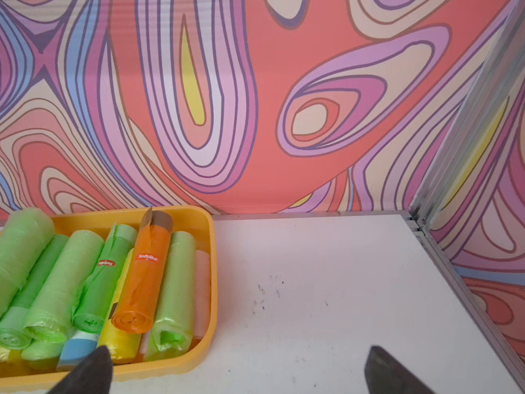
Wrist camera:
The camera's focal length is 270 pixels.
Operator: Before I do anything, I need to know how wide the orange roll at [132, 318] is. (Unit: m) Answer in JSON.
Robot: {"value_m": 0.040}
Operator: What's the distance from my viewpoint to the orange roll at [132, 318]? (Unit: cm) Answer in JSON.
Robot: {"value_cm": 28.8}
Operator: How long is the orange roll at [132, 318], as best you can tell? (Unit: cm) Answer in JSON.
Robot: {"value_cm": 14.9}
